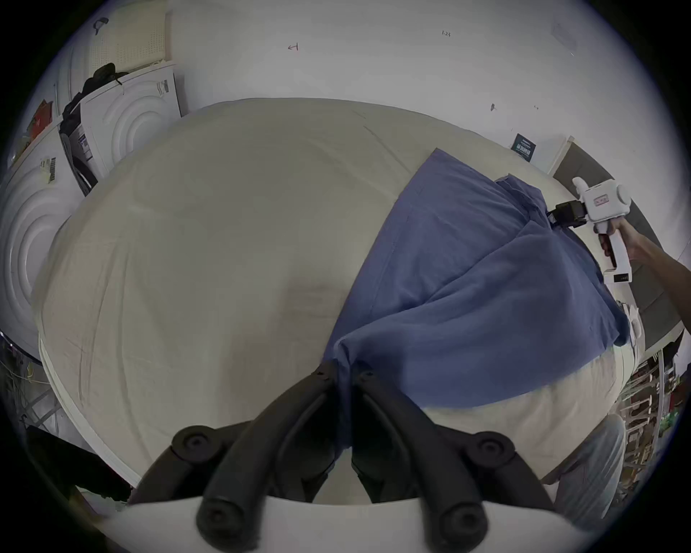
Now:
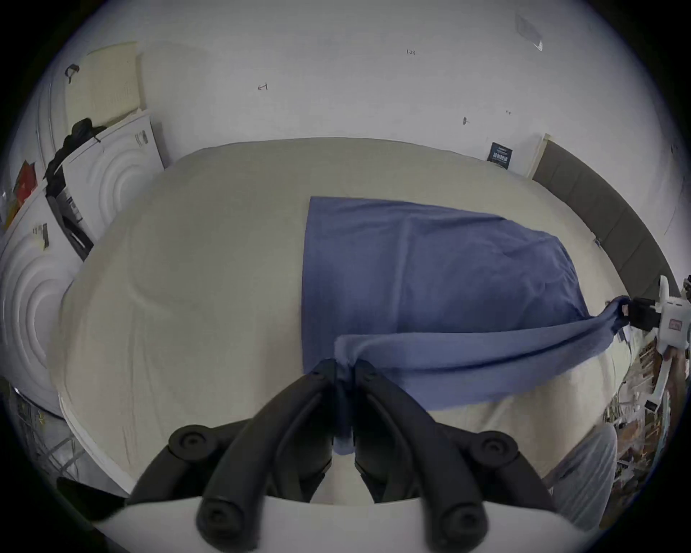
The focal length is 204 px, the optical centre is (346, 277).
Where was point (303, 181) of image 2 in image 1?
[329, 123]
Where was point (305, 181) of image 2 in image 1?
[331, 124]
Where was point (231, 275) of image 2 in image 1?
[243, 182]
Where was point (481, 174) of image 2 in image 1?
[504, 156]
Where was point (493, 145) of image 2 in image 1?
[518, 136]
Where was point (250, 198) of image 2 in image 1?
[273, 131]
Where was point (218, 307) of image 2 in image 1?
[222, 208]
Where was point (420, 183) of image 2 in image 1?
[447, 145]
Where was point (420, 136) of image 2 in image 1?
[446, 115]
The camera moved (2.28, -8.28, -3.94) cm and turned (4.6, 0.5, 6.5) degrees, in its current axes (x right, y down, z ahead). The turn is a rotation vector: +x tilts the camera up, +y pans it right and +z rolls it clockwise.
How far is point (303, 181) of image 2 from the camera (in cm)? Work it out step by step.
Same point in image 1: (329, 123)
Lens distortion: too large to triangulate
Estimated depth ≈ 44.0 cm
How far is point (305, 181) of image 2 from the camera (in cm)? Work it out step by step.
Same point in image 1: (331, 124)
Lens distortion: too large to triangulate
Estimated depth ≈ 44.1 cm
